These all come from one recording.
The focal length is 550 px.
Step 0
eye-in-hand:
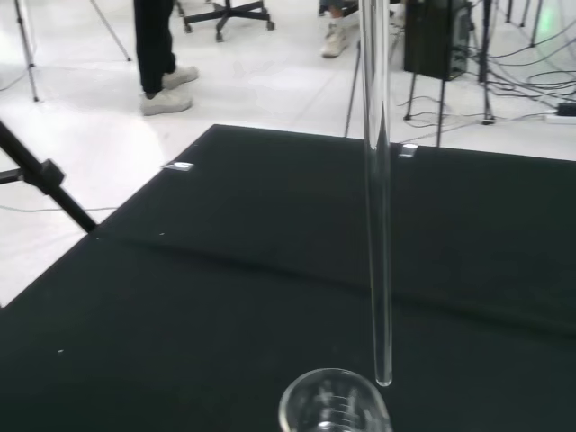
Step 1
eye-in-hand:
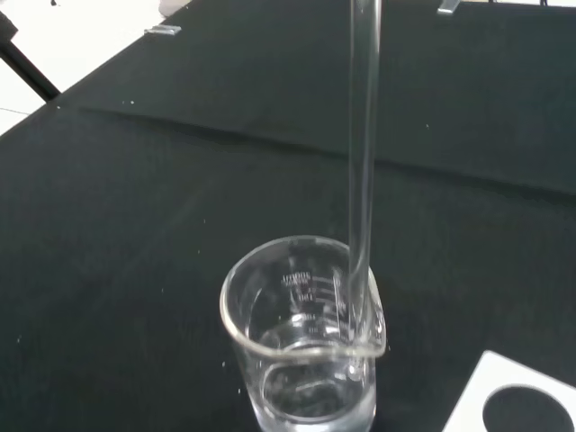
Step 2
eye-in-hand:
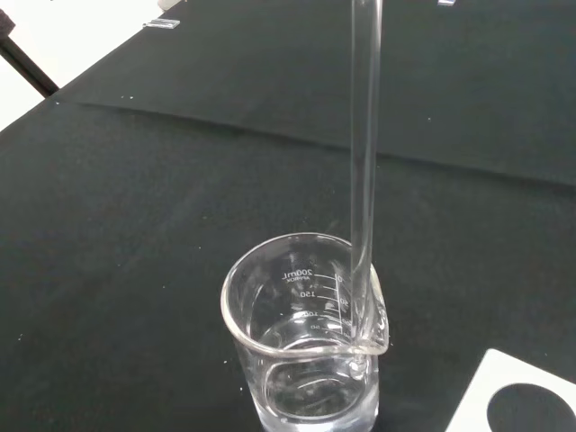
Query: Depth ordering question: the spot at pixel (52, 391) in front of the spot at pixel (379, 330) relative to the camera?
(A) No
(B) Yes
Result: A
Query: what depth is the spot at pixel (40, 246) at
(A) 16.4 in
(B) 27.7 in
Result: A
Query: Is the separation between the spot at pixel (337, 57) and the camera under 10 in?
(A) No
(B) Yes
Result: A
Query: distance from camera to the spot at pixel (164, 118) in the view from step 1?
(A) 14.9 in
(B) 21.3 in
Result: B
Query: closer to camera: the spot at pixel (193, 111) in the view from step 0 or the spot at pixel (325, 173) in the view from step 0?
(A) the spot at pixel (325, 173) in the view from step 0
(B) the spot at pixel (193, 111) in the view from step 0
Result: A
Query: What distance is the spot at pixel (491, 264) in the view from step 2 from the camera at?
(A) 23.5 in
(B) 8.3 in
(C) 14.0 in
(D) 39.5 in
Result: C
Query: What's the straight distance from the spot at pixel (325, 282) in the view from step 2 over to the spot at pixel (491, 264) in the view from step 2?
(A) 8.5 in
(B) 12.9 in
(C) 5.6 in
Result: C
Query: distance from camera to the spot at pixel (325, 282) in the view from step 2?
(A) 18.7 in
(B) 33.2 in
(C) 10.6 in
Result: C
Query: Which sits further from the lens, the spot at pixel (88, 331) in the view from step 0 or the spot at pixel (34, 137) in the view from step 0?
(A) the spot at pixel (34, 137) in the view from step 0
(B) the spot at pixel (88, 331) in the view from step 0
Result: A
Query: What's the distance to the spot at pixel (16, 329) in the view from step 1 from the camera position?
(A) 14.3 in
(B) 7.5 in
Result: A
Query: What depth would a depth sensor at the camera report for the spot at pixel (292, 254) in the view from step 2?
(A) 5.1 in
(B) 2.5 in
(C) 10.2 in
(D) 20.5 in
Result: C
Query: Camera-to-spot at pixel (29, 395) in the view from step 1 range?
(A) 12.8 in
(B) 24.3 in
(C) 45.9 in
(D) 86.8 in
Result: A
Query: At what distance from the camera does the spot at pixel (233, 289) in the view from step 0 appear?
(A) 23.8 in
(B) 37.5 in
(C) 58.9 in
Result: A
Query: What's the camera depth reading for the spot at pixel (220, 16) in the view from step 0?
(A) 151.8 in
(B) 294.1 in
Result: A
